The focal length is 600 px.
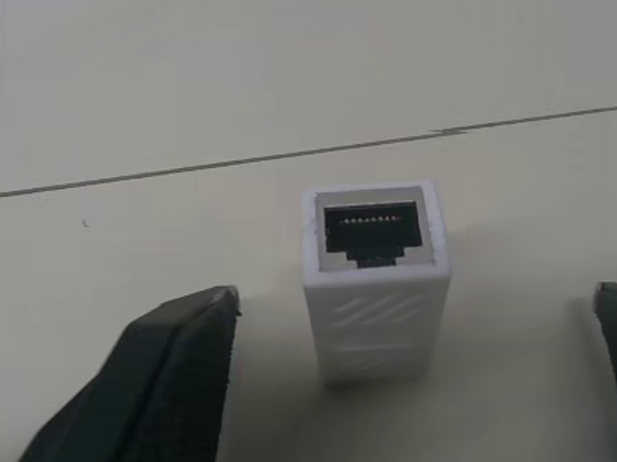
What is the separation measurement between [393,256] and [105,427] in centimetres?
4.1

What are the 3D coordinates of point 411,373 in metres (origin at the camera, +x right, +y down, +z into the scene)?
(0.017, 0.023, 0.096)

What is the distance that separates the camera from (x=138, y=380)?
0.068 metres

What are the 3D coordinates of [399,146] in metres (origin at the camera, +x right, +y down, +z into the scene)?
(0.020, -0.019, 0.132)

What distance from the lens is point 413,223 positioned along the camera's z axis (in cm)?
8.6

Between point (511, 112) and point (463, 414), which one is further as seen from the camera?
point (511, 112)

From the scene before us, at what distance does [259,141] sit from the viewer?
0.135 metres

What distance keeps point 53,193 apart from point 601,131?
0.397ft

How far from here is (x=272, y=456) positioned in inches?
3.67

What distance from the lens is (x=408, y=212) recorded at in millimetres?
87

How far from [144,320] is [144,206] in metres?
0.047

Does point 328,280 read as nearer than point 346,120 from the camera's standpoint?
Yes

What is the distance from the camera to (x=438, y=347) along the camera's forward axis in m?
0.101

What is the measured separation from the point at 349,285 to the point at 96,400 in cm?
3.3

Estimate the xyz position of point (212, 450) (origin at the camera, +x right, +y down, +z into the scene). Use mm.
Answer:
(-13, 30, 83)

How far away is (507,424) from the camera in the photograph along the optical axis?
0.093 m

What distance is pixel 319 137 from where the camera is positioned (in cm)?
13.5

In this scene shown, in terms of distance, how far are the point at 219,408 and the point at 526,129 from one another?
0.093 metres

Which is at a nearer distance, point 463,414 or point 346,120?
point 463,414

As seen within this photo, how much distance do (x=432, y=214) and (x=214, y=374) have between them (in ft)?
0.126

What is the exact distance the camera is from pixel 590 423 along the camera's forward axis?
9.1 cm
